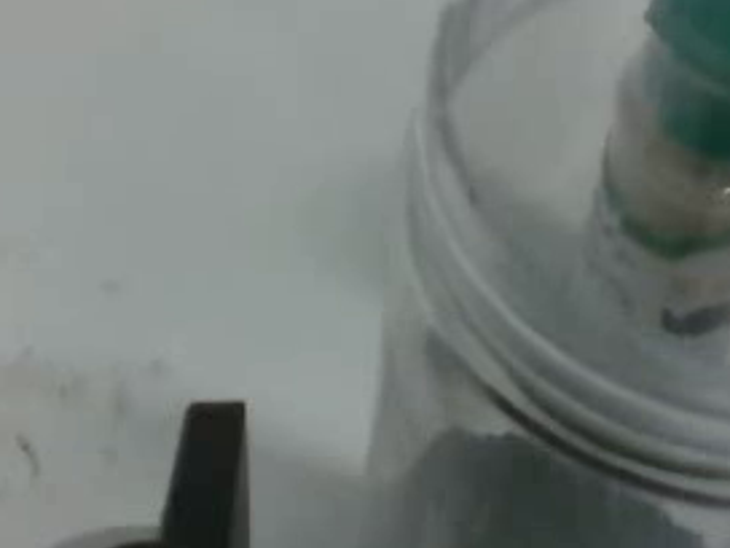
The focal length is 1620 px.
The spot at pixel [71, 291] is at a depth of 33.6 centimetres.
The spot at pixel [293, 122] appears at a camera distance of 36.2 centimetres.
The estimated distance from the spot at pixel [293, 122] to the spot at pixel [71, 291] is 6.4 centimetres.
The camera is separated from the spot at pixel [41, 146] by 35.6 centimetres.
